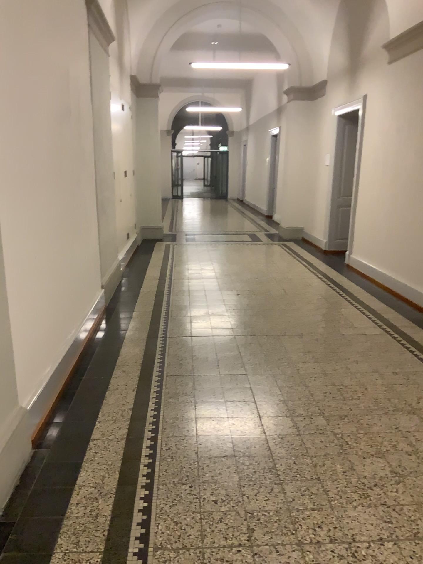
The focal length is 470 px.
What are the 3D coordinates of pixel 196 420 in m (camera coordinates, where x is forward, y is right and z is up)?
(2.84, -0.09, -0.88)

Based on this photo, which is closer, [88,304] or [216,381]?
[216,381]

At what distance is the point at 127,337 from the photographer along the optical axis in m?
4.19

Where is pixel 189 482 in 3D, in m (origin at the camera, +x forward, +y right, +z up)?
(2.28, -0.10, -1.01)

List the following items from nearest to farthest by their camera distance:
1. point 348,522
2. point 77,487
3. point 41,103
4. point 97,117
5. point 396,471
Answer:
point 348,522, point 77,487, point 396,471, point 41,103, point 97,117

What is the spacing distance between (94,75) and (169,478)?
3.86 metres

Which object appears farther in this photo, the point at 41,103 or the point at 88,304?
the point at 88,304

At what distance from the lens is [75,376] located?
11.2 ft

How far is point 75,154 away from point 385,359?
2.99 m

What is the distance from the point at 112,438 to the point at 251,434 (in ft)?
2.60

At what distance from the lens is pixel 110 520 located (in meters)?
2.03

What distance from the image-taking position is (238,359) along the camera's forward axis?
12.3 ft

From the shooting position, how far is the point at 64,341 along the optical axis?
3.39m

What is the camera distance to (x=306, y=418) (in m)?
2.87

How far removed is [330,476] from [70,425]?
1.49m

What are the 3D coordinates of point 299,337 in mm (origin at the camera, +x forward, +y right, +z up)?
(4215, 804, -553)

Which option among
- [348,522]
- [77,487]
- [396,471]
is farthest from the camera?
[396,471]

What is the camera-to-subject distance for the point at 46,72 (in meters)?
2.93

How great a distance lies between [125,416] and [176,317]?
6.23ft

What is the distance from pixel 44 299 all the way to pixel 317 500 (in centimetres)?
190

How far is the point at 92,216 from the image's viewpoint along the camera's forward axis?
14.9 ft

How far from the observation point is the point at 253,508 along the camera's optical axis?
2.12 meters

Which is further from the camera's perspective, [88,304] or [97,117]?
[97,117]
